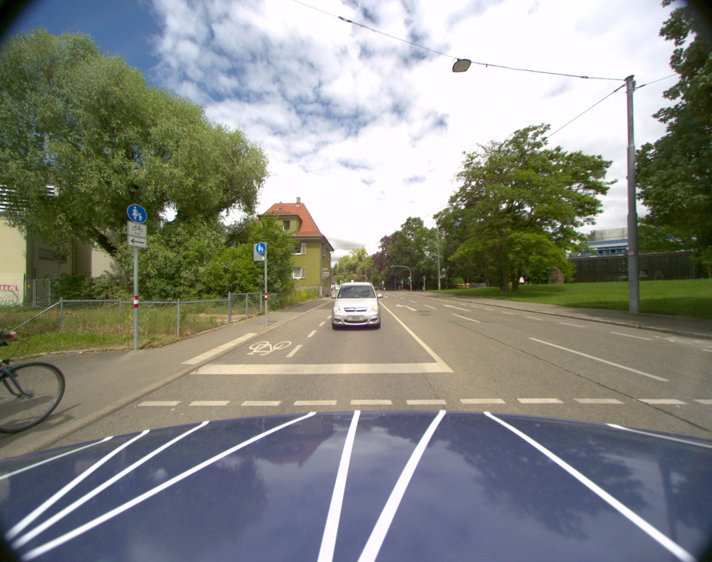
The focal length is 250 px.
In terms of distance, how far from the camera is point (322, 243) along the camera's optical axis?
29.1 meters

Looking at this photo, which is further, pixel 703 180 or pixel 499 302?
pixel 499 302

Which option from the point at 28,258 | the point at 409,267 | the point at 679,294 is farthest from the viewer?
the point at 409,267

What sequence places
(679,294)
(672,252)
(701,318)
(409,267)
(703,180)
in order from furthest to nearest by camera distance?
1. (409,267)
2. (672,252)
3. (679,294)
4. (701,318)
5. (703,180)

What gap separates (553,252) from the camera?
65.0 feet

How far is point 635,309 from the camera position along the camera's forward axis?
1042 centimetres

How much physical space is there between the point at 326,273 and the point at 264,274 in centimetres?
1451

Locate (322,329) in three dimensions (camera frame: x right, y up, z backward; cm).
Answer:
(-120, -178, -924)

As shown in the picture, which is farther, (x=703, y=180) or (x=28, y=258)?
(x=28, y=258)

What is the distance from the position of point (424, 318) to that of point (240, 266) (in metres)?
10.5

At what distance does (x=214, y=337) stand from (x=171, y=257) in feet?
34.3

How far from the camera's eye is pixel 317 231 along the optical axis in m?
29.6

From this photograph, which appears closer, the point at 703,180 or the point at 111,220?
the point at 703,180

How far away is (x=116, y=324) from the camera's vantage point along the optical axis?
6926mm

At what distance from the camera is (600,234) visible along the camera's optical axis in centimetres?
7333

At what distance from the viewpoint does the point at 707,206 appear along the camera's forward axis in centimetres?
724

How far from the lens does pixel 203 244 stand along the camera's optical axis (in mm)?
16658

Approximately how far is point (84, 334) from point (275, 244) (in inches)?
381

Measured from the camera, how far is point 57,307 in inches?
280

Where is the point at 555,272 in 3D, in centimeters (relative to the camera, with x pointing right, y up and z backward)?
(2882, 126, -3631)

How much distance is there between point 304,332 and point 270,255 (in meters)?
9.44

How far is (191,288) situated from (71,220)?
7.40m

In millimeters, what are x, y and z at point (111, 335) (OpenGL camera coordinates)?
(-6680, -1502, -6938)
